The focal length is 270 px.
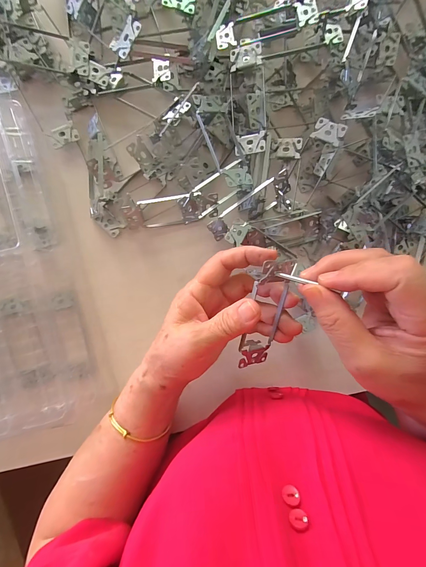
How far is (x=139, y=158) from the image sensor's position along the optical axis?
29.1 cm

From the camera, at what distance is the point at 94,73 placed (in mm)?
291

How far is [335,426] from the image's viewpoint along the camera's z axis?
0.217 m

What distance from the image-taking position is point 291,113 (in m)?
0.322

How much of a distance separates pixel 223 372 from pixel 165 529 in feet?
0.554

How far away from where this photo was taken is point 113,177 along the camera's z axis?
0.304 metres

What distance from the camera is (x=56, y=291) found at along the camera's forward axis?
30.8cm

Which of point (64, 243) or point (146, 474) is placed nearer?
point (146, 474)

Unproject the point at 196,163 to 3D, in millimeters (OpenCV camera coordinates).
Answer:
(-18, -134, 295)

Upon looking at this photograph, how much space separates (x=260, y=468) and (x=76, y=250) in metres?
0.289

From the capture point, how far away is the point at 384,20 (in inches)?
12.00

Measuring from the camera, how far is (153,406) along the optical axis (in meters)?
0.258

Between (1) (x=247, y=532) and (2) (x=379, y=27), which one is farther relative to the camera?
(2) (x=379, y=27)

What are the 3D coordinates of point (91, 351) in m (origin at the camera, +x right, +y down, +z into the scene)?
(-0.144, 0.080, 0.314)

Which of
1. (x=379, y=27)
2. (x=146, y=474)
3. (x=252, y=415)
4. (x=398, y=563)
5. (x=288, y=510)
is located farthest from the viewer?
(x=379, y=27)

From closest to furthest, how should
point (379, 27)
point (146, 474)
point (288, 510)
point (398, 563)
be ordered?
point (398, 563) → point (288, 510) → point (146, 474) → point (379, 27)

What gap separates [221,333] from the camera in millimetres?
216

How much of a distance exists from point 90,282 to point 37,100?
0.214m

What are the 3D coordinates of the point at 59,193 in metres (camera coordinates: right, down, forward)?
(-0.179, -0.105, 0.310)

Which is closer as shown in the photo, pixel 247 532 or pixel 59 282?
pixel 247 532

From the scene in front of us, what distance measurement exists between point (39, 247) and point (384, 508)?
0.374 m

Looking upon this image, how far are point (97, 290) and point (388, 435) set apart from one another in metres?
0.319

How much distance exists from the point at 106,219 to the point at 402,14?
426 mm
